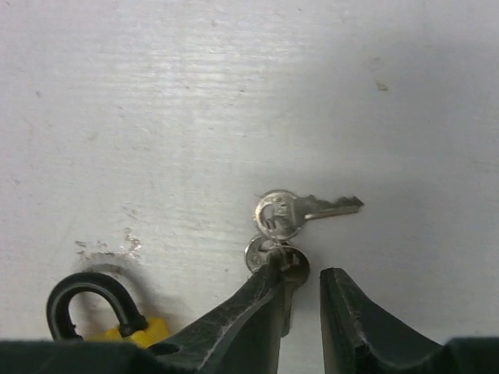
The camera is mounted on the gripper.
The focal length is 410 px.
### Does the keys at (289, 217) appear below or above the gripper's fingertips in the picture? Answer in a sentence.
In the picture, the keys at (289, 217) is above the gripper's fingertips.

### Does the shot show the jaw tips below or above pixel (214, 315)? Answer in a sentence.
In the shot, the jaw tips are above pixel (214, 315).

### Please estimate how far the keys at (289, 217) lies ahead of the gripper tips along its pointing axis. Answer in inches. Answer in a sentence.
Ignoring sideways offset, the keys at (289, 217) are ahead of the fingertips along the tool axis by 0.7 inches.

